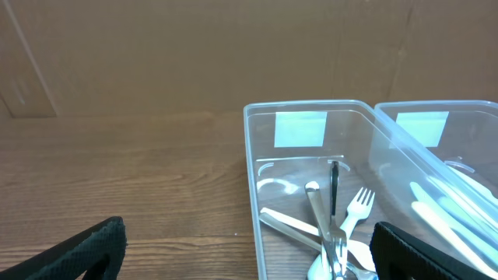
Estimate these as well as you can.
- How much does the wrist need to advance for the fingertips to be even with the fork near (360,205)?
- 18.8 cm.
- how far is the fork near (360,205) off the gripper centerline, left or right?
- Right 14.5 cm.
